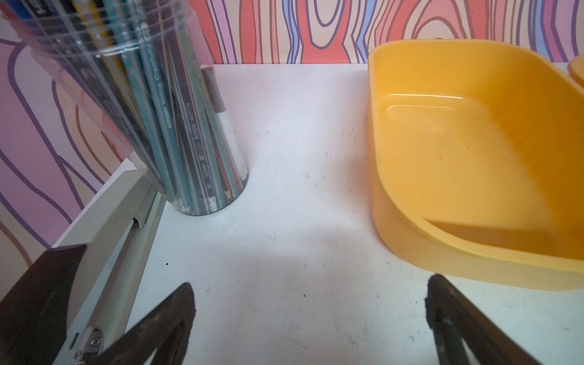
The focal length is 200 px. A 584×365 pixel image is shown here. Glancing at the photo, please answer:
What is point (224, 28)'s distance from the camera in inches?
15.26

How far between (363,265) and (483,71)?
256 millimetres

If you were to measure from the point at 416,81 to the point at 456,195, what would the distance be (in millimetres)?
154

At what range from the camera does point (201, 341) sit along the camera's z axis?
13.9 cm

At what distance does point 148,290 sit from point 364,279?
0.554 feet

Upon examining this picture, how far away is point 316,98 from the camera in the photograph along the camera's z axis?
30.1cm

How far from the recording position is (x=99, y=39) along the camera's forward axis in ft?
0.30

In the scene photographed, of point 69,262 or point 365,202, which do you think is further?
point 365,202

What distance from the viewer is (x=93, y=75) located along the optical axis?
10.4 cm

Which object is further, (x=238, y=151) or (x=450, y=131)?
(x=450, y=131)

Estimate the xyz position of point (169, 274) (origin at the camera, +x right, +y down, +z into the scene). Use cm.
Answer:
(-10.2, 7.3, 16.8)

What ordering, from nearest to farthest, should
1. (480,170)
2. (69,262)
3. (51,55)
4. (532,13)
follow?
1. (51,55)
2. (69,262)
3. (480,170)
4. (532,13)

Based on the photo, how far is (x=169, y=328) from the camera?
73 millimetres

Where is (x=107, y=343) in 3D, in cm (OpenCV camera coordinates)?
(-12.5, 10.4, 13.8)

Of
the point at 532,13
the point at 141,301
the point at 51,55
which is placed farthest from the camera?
the point at 532,13

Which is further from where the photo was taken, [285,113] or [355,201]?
[285,113]

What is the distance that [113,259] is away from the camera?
0.16m

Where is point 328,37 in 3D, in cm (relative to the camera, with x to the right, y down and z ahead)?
(6.2, -24.1, 37.2)

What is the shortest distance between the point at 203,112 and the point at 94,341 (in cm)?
16.2

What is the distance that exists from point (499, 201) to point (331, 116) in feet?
0.61

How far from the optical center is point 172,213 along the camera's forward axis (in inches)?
7.94

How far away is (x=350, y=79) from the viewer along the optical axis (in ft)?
1.07

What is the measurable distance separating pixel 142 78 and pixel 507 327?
262mm
